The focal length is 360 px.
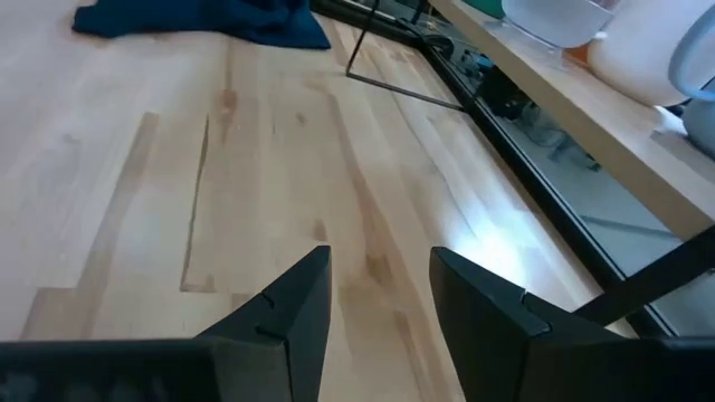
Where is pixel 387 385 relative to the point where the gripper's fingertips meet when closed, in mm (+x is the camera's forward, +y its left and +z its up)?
(90, -7, -84)

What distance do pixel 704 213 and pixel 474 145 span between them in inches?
14.31

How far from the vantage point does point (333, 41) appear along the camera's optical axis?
55.3 centimetres

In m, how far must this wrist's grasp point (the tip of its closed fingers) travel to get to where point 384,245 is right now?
0.166

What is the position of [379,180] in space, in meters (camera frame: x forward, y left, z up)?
(0.333, -0.022, 0.017)

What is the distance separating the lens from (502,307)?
0.070 meters

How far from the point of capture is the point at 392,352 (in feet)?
0.704

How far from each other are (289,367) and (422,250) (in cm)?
23.7

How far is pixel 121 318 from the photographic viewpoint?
0.171 m

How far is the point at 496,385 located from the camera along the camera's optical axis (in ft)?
0.233

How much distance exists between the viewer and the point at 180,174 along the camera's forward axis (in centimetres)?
24.6

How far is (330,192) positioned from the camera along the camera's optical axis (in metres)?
0.293

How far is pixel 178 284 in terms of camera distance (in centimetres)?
19.2

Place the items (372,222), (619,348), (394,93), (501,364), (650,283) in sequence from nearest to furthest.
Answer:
1. (619,348)
2. (501,364)
3. (650,283)
4. (372,222)
5. (394,93)

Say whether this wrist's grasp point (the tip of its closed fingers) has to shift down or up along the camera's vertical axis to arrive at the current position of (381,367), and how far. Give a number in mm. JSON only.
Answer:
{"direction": "down", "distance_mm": 77}

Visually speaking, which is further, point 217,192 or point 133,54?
point 133,54

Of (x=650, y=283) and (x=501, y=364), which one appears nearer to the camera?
(x=501, y=364)

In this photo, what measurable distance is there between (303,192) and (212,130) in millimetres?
91

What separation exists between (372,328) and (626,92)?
25.4cm

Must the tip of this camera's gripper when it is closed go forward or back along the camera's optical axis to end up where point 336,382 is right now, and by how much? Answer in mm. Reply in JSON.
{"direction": "forward", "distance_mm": 80}

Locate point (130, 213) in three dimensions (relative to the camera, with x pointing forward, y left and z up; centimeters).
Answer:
(21.0, 13.1, -0.9)

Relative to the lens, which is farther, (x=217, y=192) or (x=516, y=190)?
(x=516, y=190)

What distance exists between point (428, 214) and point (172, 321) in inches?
8.54

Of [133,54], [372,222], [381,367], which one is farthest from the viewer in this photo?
[133,54]

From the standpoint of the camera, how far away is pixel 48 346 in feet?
0.111

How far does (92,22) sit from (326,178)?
254 mm

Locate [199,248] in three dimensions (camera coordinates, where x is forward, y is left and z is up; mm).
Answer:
(212, 91, -29)
